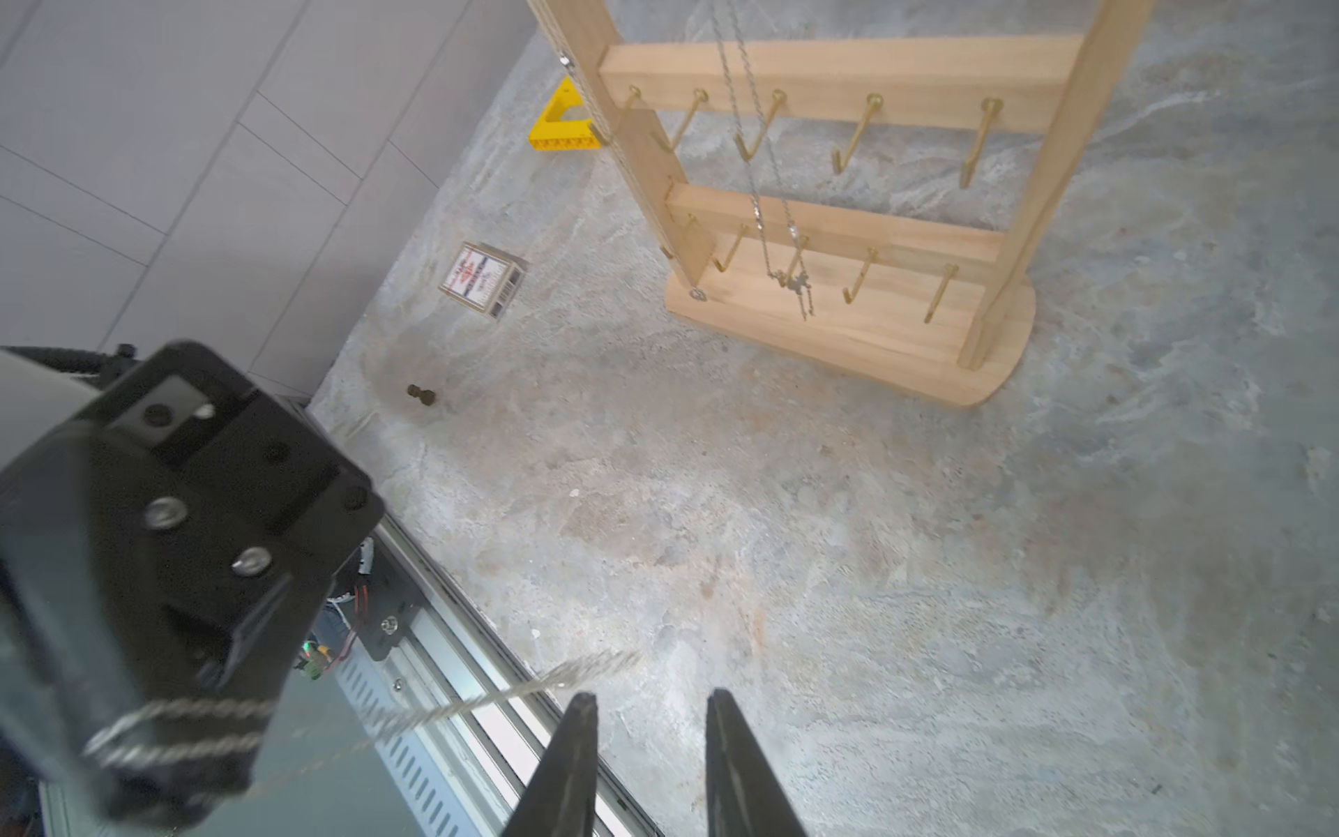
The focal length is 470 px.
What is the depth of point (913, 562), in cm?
29.2
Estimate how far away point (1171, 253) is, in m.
0.279
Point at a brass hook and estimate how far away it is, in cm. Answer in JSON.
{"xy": [992, 106], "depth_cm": 15.9}
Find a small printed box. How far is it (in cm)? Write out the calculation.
Position in the image: (481, 280)
Edges: (468, 305), (497, 250)
Apparent span = sqrt((497 - 468)^2 + (305 - 250)^2) = 62 px
Real span ≈ 6.3 cm
Distance = focal length * real span / apparent span = 470 * 6.3 / 62 = 47.8 cm
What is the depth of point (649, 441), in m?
0.390
